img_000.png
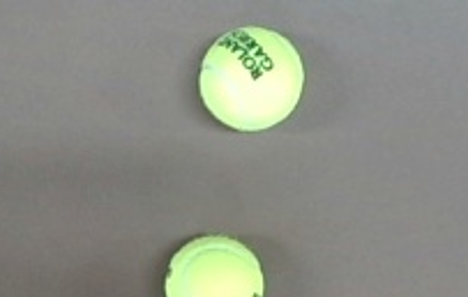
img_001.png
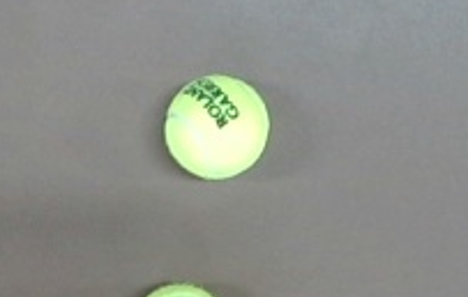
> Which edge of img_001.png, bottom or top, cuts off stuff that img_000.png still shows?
Bottom
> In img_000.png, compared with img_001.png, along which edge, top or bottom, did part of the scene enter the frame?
Bottom
